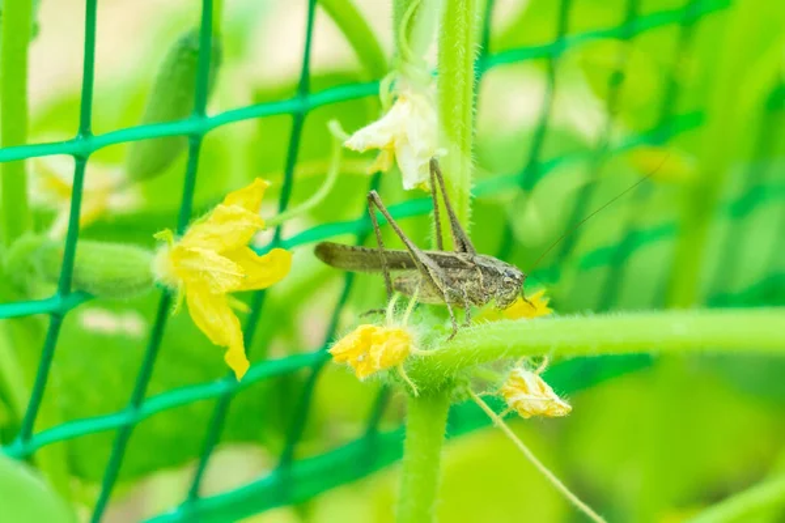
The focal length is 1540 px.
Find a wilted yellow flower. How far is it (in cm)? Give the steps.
Position in the image: (221, 267)
Opposite edges: (226, 364), (234, 191)
Span in pixels = √((234 − 226)² + (364 − 191)²) = 173 px
Actual span ≈ 3.0 cm
Distance from the camera = focal length × actual span / span in pixels = 1540 × 3.0 / 173 = 26.7 cm
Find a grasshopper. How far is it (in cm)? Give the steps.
Position in the image: (431, 266)
Opposite edges: (321, 242), (522, 292)
Span in pixels = √((522 − 321)² + (292 − 242)²) = 207 px
Actual span ≈ 3.7 cm
Distance from the camera = focal length × actual span / span in pixels = 1540 × 3.7 / 207 = 27.5 cm
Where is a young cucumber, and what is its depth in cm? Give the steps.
Position in the image: (170, 106)
Opposite edges: (139, 181), (198, 32)
Span in pixels = √((198 − 139)² + (181 − 32)²) = 160 px
Actual span ≈ 3.1 cm
Distance from the camera = focal length × actual span / span in pixels = 1540 × 3.1 / 160 = 29.8 cm
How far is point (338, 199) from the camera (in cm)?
38.7
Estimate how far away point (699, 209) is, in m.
0.390
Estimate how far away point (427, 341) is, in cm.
26.0
